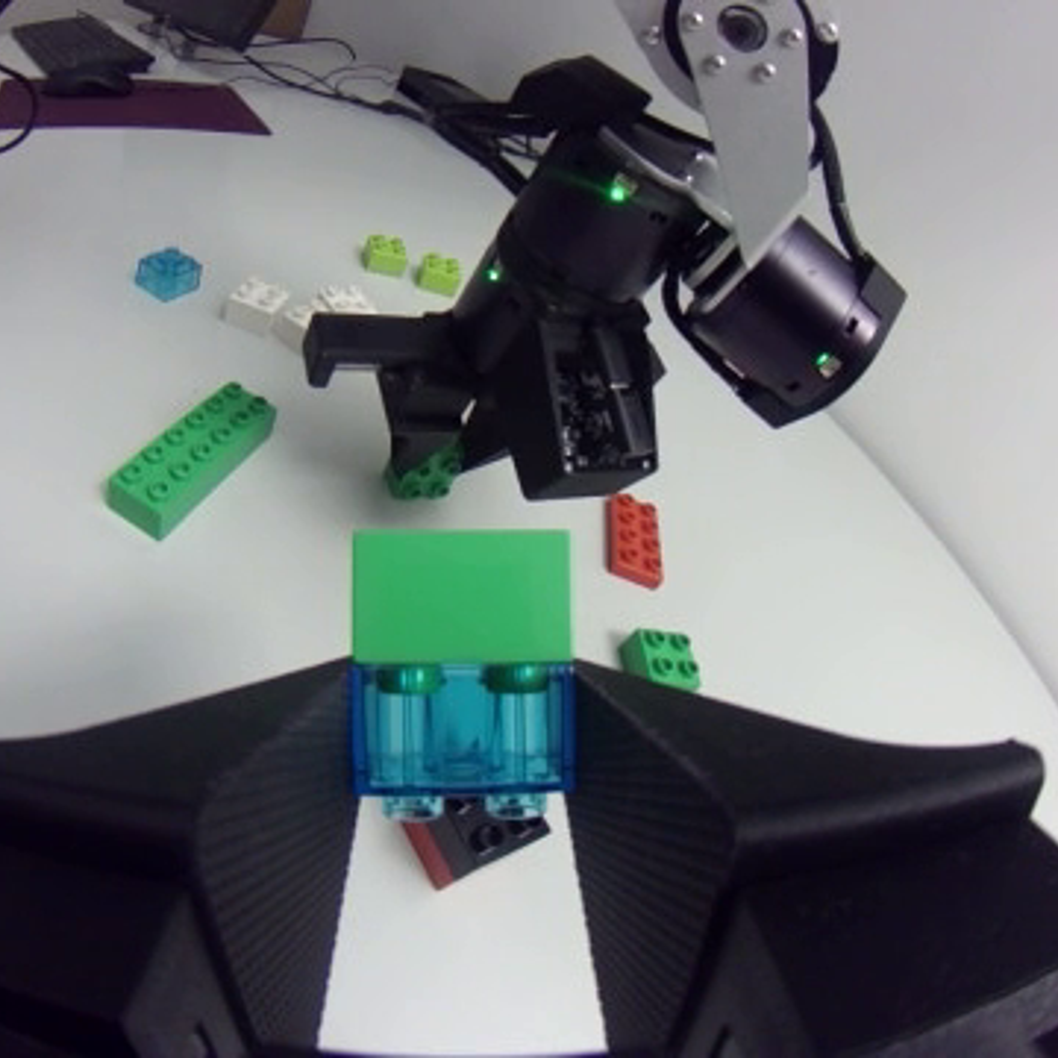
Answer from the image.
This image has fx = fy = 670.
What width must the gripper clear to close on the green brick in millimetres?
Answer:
19 mm
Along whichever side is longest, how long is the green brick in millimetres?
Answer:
32 mm
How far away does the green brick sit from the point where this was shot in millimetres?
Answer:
96 mm
